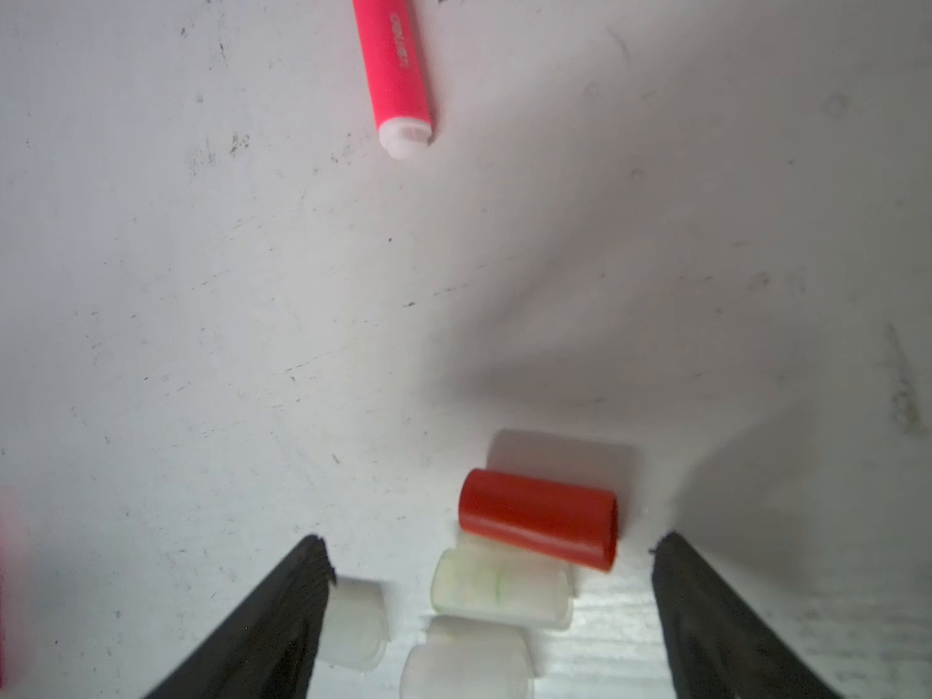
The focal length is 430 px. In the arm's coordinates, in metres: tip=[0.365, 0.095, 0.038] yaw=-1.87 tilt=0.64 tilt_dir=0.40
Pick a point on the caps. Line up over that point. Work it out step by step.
Caps: pixel (499, 589)
Where the gripper would land: (512, 527)
Offset right in the image ≈ -0.009 m
Offset up in the image ≈ -0.025 m
Image right, in the arm's axes = (cos(yaw), sin(yaw)) = (cos(-1.87), sin(-1.87)) = (-0.295, -0.956)
Image up, in the arm's axes = (-sin(yaw), cos(yaw)) = (0.956, -0.295)
Move = offset right * image right + offset up * image up = -0.009 * (-0.295, -0.956) + (-0.025) * (0.956, -0.295) = (-0.021, 0.016) m
Target = tip + move = (0.365, 0.095) + (-0.021, 0.016) = (0.344, 0.111) m
Length of the move = sqrt((-0.021)^2 + 0.016^2) = 0.026 m
Lined up to begin with (within 0.02 m)? 0.026 >= 0.02, so no
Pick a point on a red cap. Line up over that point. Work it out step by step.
Red cap: pixel (538, 516)
Where the gripper would land: (512, 527)
Offset right in the image ≈ 0.006 m
Offset up in the image ≈ 0.003 m
Image right, in the arm's axes = (cos(yaw), sin(yaw)) = (cos(-1.87), sin(-1.87)) = (-0.295, -0.956)
Image up, in the arm's axes = (-sin(yaw), cos(yaw)) = (0.956, -0.295)
Move = offset right * image right + offset up * image up = 0.006 * (-0.295, -0.956) + 0.003 * (0.956, -0.295) = (0.001, -0.007) m
Target = tip + move = (0.365, 0.095) + (0.001, -0.007) = (0.366, 0.088) m
Length of the move = sqrt(0.001^2 + (-0.007)^2) = 0.007 m
Lined up to begin with (within 0.02 m)? 0.007 < 0.02, so yes
